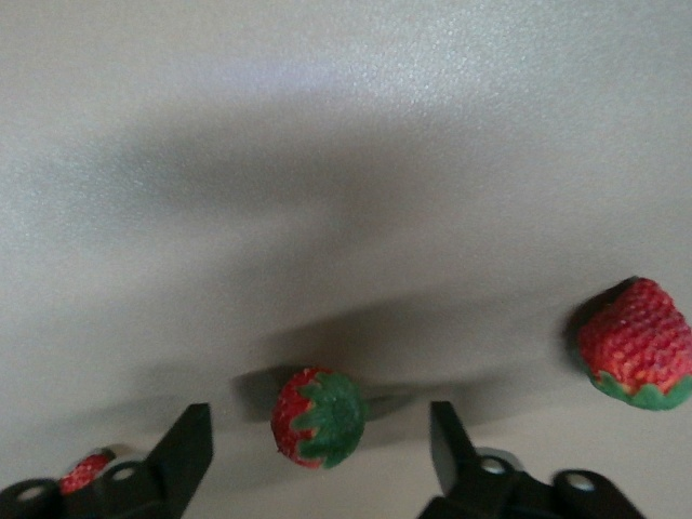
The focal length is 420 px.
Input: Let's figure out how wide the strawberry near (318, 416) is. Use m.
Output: 0.030m
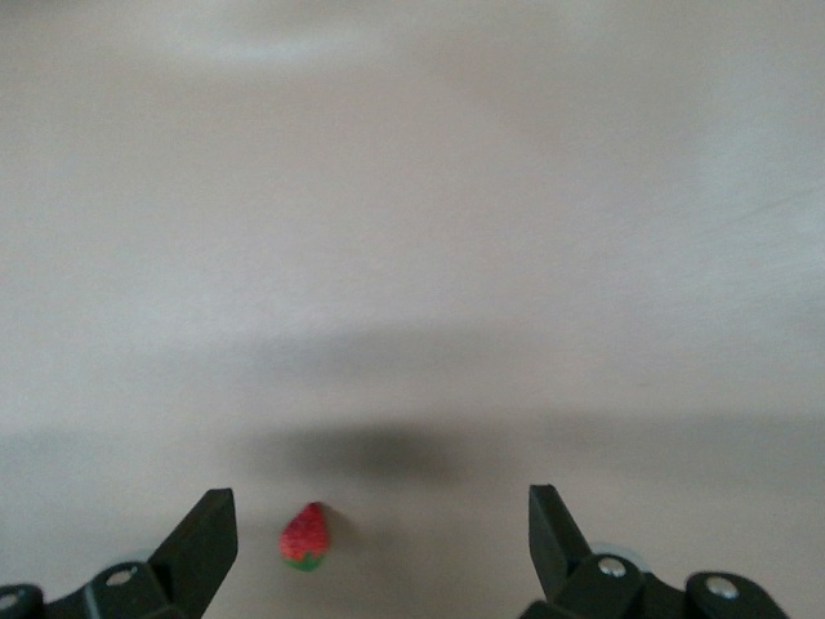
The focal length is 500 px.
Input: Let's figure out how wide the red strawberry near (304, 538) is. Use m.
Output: 0.030m
